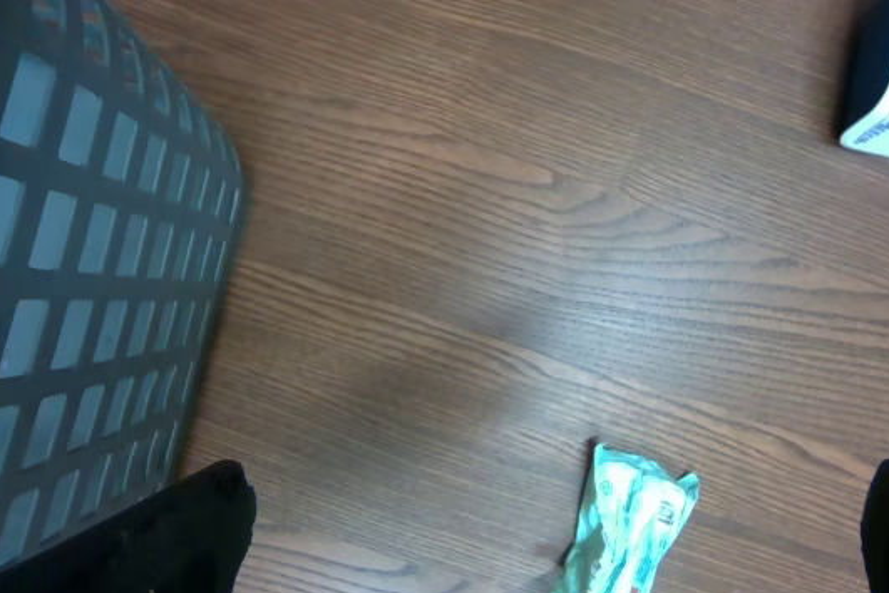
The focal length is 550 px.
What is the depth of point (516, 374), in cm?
37.4
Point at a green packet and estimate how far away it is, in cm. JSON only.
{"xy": [635, 510], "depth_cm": 35.0}
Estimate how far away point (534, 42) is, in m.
0.381
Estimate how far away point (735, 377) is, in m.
0.386
